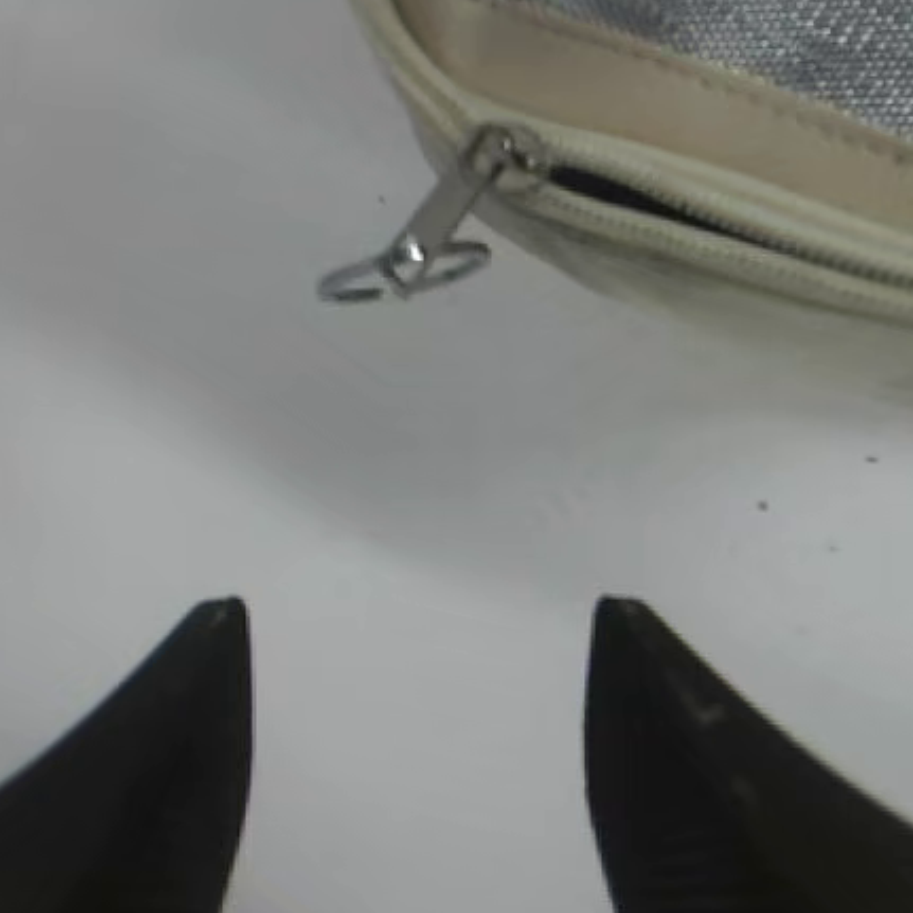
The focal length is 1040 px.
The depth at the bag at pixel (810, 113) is 0.133 meters.
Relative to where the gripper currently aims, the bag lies 0.050 meters to the right and 0.062 meters up.
